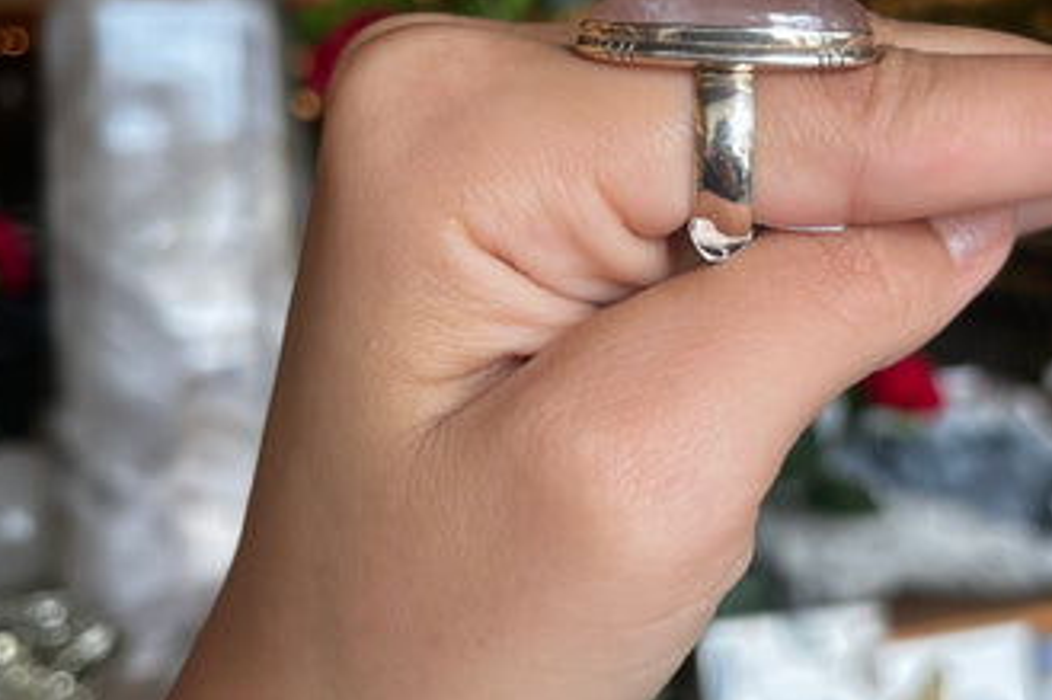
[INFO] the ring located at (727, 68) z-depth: 23.9 cm
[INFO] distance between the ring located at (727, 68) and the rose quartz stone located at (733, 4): 0.6 cm
